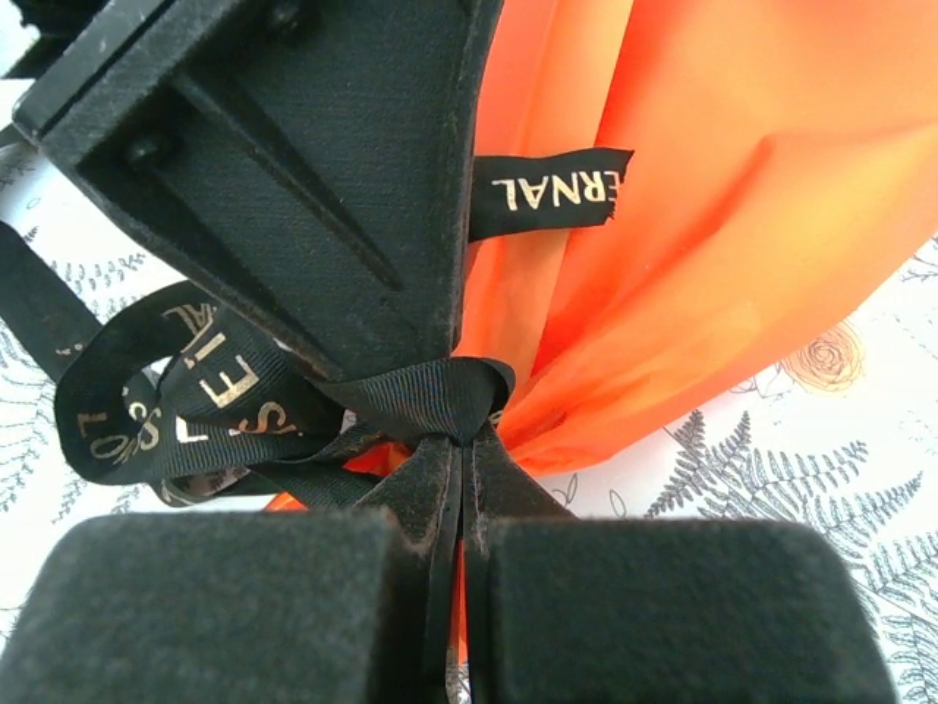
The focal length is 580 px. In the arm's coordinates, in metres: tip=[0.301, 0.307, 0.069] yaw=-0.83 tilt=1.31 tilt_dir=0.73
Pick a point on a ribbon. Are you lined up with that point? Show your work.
Ribbon: at (427, 398)
Spot straight below the gripper: (465, 423)
Error right in the picture ≈ -0.009 m
Error up in the picture ≈ -0.004 m
Picture right, in the arm's axes = (cos(yaw), sin(yaw)) = (cos(-0.83), sin(-0.83)) = (0.675, -0.738)
Picture up, in the arm's axes = (-sin(yaw), cos(yaw)) = (0.738, 0.675)
Move = error right × picture right + error up × picture up = -0.009 × (0.675, -0.738) + (-0.004) × (0.738, 0.675) = (-0.009, 0.004) m
Target = tip + move = (0.301, 0.307) + (-0.009, 0.004) = (0.292, 0.311) m
Distance to move = √((-0.009)² + 0.004²) = 0.010 m
Lined up (within 0.02 m)? 0.010 < 0.02, so yes
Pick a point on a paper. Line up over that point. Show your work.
Paper: at (704, 220)
Spot straight below the gripper: (465, 423)
Error right in the picture ≈ 0.079 m
Error up in the picture ≈ 0.074 m
Picture right, in the arm's axes = (cos(yaw), sin(yaw)) = (cos(-0.83), sin(-0.83)) = (0.675, -0.738)
Picture up, in the arm's axes = (-sin(yaw), cos(yaw)) = (0.738, 0.675)
Move = error right × picture right + error up × picture up = 0.079 × (0.675, -0.738) + 0.074 × (0.738, 0.675) = (0.108, -0.008) m
Target = tip + move = (0.301, 0.307) + (0.108, -0.008) = (0.409, 0.299) m
Distance to move = √(0.108² + (-0.008)²) = 0.108 m
Lined up already (within 0.02 m)? 0.108 ≥ 0.02, so no
